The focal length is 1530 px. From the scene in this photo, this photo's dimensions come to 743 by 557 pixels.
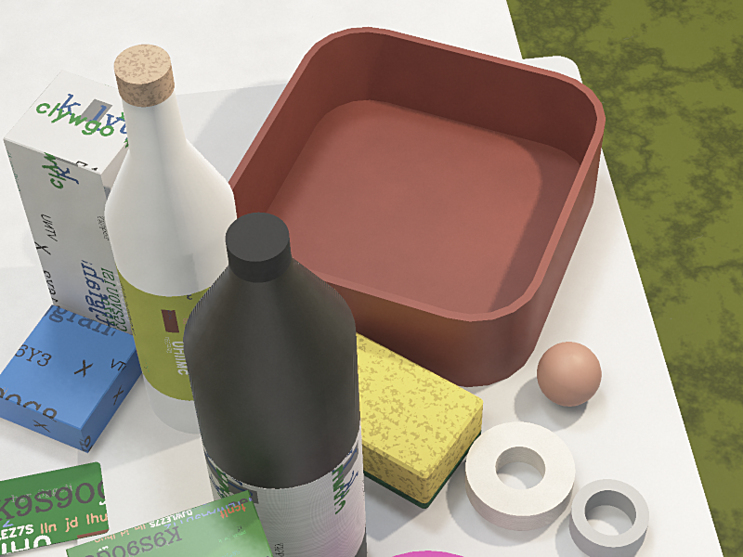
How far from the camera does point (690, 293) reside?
1.86 metres

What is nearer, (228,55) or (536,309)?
(536,309)

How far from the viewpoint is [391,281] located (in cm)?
108.6

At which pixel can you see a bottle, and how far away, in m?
[163, 228], 0.859 m

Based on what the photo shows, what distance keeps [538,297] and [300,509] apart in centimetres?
25.3

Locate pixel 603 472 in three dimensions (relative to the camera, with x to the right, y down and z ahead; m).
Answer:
(0.150, 0.126, 0.989)

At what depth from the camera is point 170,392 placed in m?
0.98

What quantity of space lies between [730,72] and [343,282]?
49.26 inches

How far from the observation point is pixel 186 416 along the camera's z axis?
1.00m

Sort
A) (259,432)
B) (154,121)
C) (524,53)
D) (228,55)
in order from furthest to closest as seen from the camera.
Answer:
(524,53)
(228,55)
(154,121)
(259,432)

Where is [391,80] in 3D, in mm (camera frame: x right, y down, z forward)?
(15, -153, 1176)

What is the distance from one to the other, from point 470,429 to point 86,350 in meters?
0.26

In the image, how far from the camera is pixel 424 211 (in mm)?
1127

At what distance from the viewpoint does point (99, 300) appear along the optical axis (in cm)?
102.0

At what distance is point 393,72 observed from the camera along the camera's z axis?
1169 millimetres

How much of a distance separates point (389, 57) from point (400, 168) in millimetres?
85

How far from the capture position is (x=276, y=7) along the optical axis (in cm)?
127.7

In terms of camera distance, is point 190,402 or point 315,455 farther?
point 190,402
